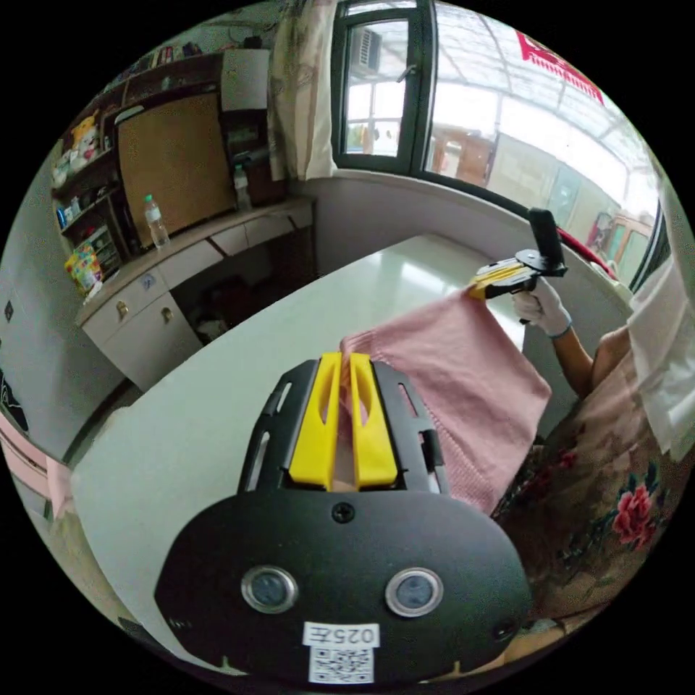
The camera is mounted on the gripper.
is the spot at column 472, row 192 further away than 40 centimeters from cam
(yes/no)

yes

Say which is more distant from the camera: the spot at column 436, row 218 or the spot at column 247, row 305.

the spot at column 247, row 305

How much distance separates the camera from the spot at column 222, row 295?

approx. 112.9 centimeters

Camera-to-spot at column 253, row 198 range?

approx. 75.6 centimeters

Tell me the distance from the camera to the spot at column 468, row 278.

approx. 46.4 centimeters

